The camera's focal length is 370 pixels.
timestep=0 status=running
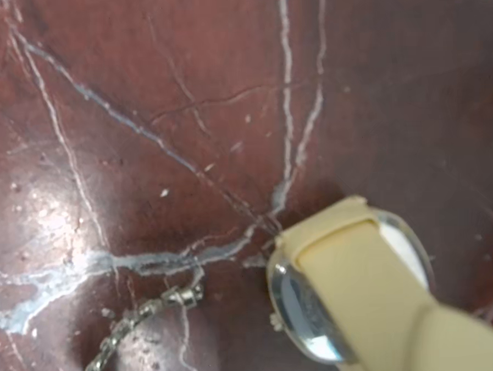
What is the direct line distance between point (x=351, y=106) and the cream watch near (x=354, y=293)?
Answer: 1.6 inches.
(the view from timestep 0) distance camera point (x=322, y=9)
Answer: 3.5 inches.
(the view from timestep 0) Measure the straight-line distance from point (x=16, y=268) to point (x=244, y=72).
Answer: 3.0 inches.
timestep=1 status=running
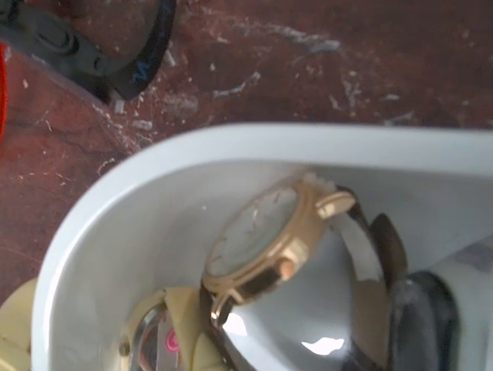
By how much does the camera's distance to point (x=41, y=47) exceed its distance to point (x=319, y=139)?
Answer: 1.0 inches.
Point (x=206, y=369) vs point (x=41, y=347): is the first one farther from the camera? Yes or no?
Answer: Yes.
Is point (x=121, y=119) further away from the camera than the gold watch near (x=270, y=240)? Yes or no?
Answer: Yes.
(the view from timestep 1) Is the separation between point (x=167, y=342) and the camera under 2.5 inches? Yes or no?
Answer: No.
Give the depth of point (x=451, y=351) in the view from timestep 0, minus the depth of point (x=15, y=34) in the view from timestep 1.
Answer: -1.5 inches.
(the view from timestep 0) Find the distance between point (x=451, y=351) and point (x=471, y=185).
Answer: 2.3 inches.
